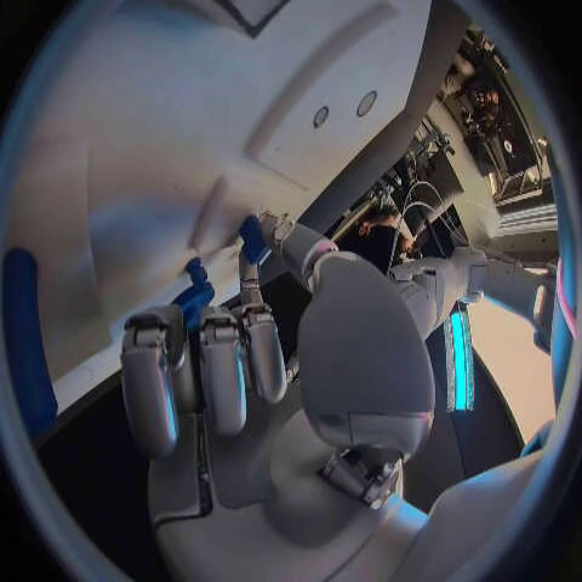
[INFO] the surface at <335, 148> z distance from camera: 13 cm
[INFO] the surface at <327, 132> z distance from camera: 10 cm
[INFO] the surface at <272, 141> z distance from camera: 8 cm
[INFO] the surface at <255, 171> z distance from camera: 9 cm
